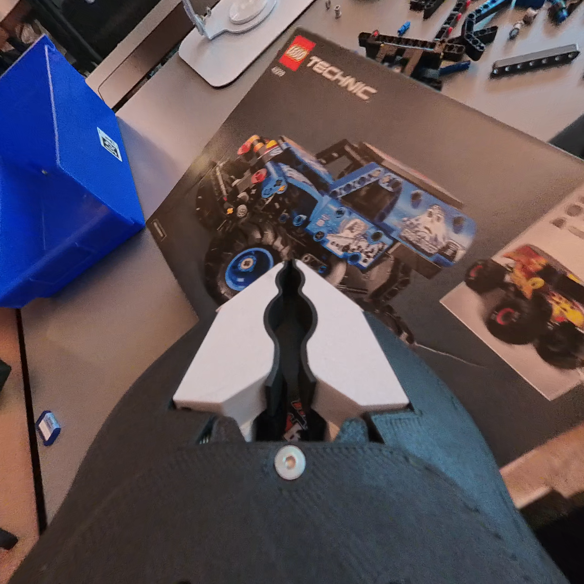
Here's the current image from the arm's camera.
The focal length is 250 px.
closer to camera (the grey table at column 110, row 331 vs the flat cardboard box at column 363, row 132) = flat cardboard box
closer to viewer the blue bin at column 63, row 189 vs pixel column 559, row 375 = pixel column 559, row 375
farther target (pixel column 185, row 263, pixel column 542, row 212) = pixel column 185, row 263
